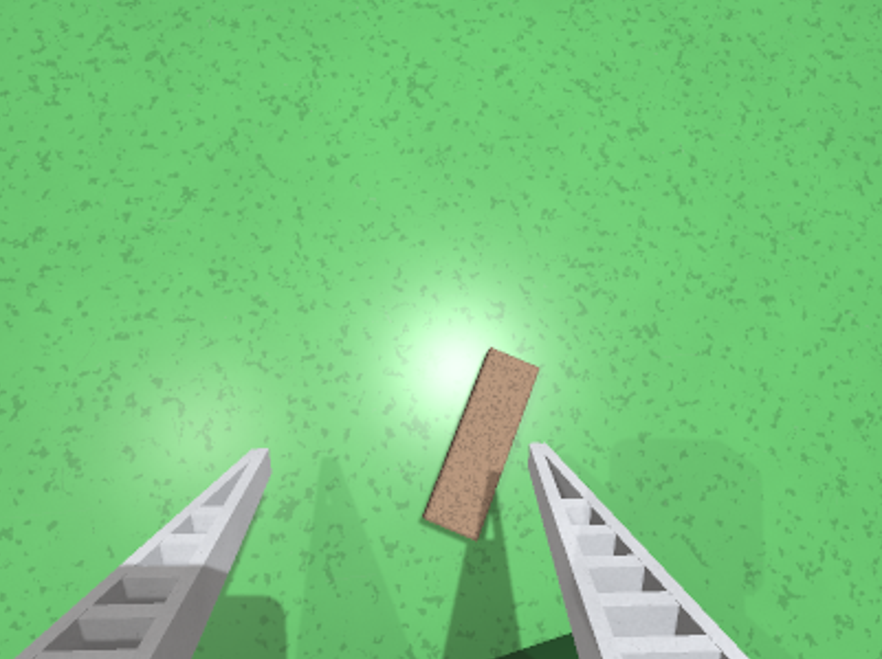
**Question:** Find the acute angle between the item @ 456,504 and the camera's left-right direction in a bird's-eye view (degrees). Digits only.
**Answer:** 68

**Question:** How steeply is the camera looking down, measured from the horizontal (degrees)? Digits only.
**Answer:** 76

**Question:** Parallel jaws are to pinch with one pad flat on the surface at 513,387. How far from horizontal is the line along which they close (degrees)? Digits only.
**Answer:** 90

